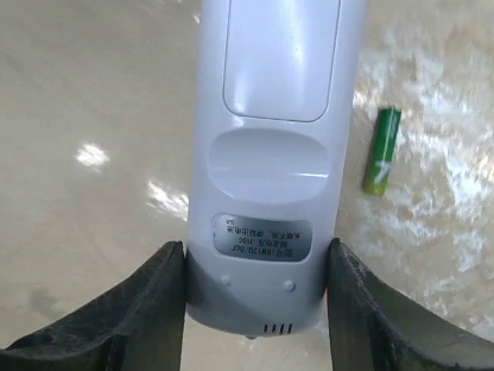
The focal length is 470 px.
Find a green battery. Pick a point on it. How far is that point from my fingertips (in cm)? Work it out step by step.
Where the fingertips would meet: at (257, 253), depth ≈ 14.9 cm
Green battery: at (388, 119), depth ≈ 22.3 cm
Ahead = object depth - fingertip depth = 22.3 - 14.9 = 7.4 cm
Right of the fingertips ≈ 6.2 cm
Down from the fingertips ≈ -5.5 cm
Distance = √(ahead² + right² + down²) = √(7.4² + 6.2² + (-5.5)²) = 11.1 cm
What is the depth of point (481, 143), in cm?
22.7
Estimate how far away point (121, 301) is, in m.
0.095
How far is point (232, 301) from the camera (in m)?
0.134
